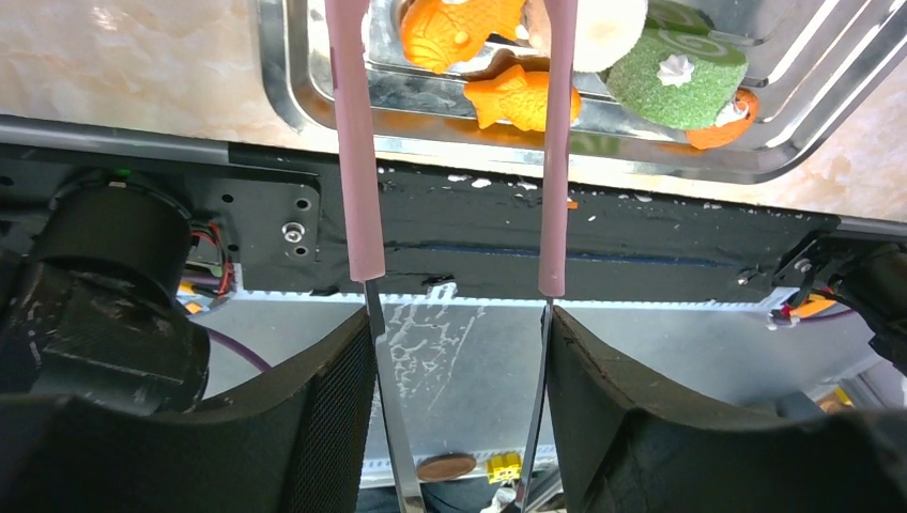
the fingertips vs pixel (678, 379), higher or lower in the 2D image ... higher
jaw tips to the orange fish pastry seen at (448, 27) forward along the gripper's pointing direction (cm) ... 13
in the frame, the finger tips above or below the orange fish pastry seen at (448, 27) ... below
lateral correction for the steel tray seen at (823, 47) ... right
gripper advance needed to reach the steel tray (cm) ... 18
